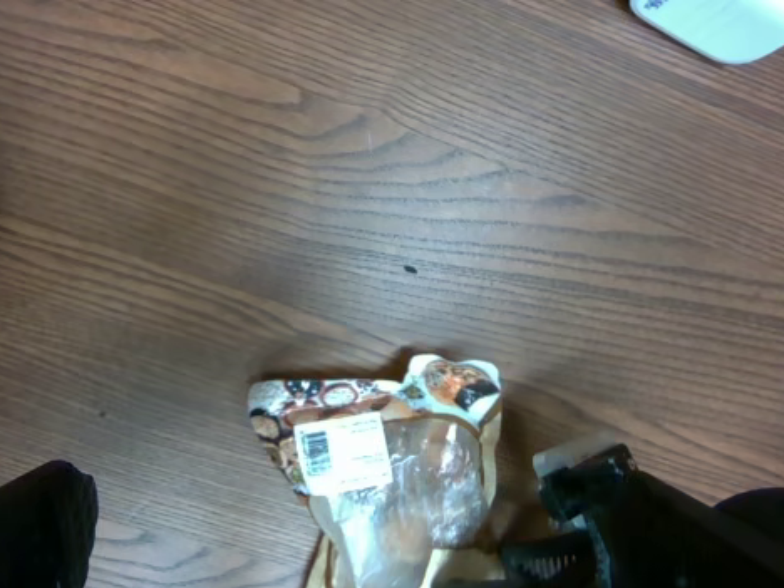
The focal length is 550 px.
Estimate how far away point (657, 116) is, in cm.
34.0
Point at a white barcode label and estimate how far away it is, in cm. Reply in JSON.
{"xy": [340, 444], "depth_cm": 30.7}
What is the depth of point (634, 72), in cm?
33.5
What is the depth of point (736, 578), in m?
0.066
